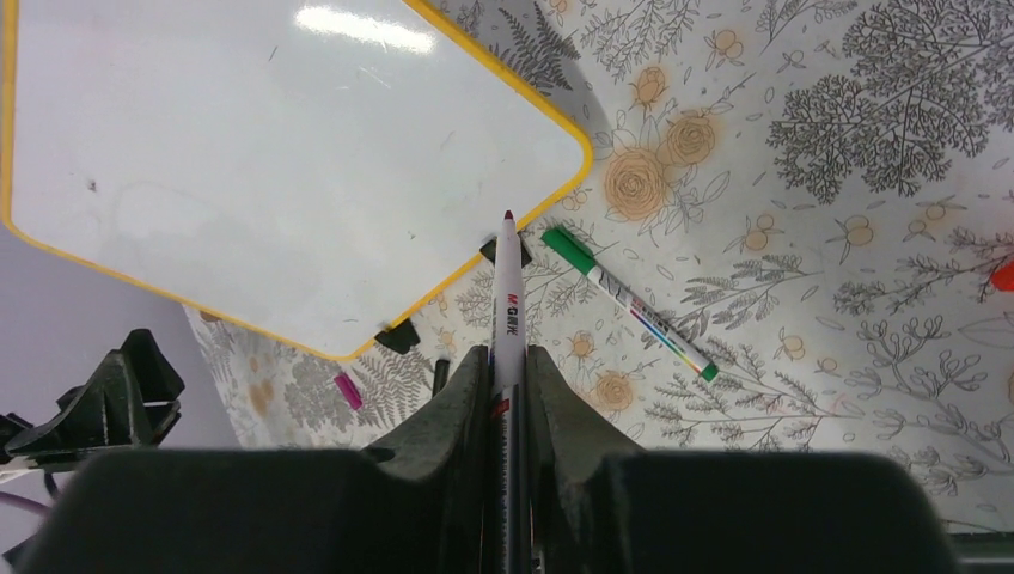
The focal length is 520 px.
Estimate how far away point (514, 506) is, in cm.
10.1
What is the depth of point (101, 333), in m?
0.780
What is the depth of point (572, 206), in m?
0.346
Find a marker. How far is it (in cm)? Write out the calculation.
Position in the image: (557, 238)
Edge pixels: (547, 229), (715, 375)
Span in the image = √((715 - 547)² + (375 - 229)²) = 223 px
Physical span ≈ 14.0 cm
Distance from the camera = focal length · physical span / span in the image = 520 · 14.0 / 223 = 32.6 cm
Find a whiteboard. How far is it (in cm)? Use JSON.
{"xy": [280, 154], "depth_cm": 30.9}
